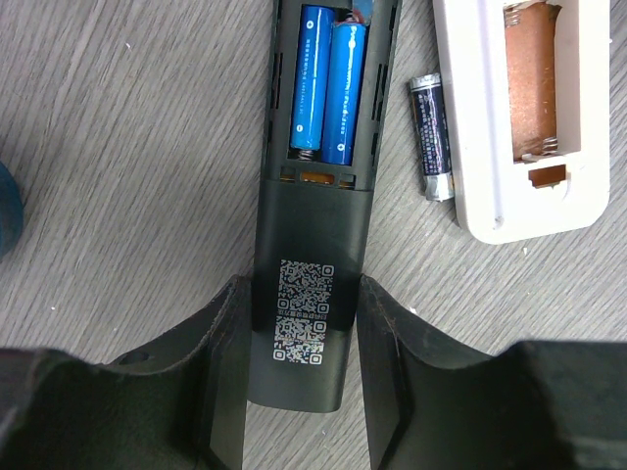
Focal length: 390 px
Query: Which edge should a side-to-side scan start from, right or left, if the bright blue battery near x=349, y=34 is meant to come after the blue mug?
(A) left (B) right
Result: A
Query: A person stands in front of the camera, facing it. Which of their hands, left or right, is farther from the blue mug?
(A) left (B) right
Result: A
